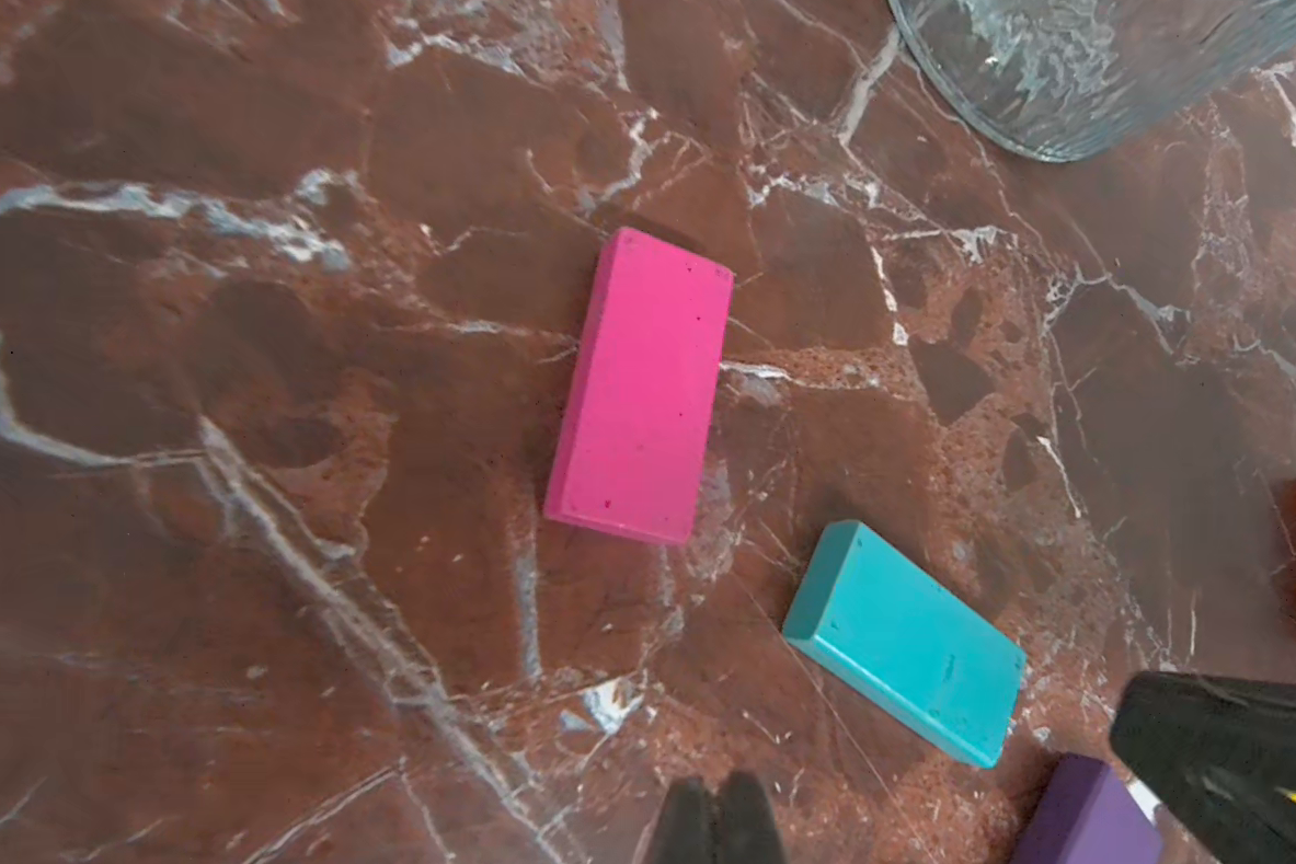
Find the true width of the teal block at (879, 621). Answer in cm. Reply in plain English.
Probably around 3.2cm.
Would the magenta block at (630, 451) make it through a 2cm-wide passage? Reply YES or NO.
NO
From the magenta block at (630, 451), how far is the teal block at (879, 621), in cm? Reply in plain English.
It's about 7.1cm.
Length of the magenta block at (630, 451), in cm? Reply in plain English.
Around 6.0cm long.
